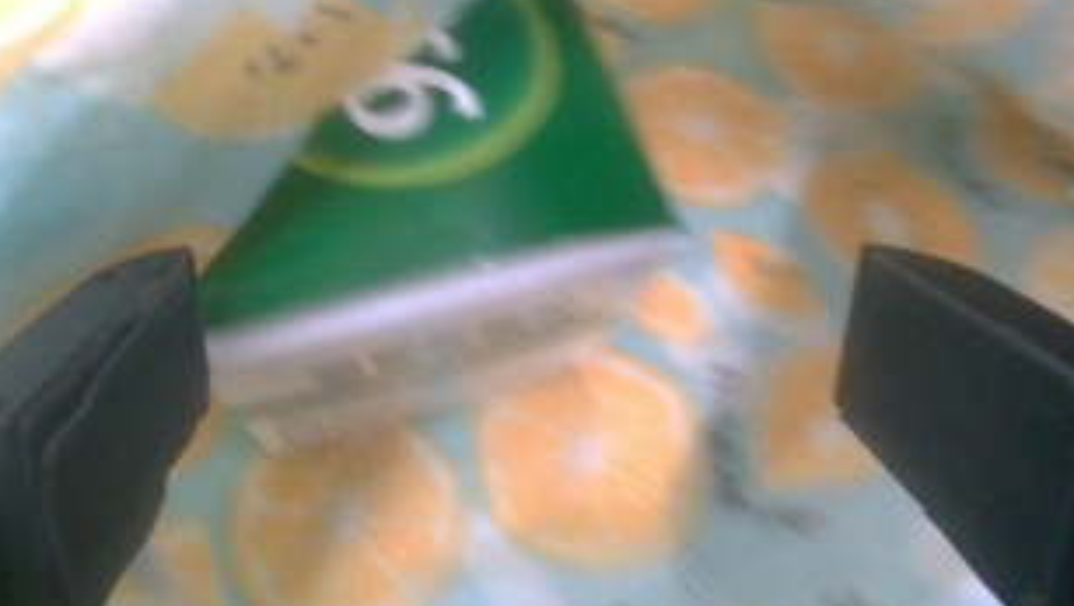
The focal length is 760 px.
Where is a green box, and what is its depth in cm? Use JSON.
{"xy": [442, 190], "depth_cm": 11.2}
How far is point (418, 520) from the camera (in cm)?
16.0
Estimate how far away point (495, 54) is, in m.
0.12
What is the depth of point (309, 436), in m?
0.16
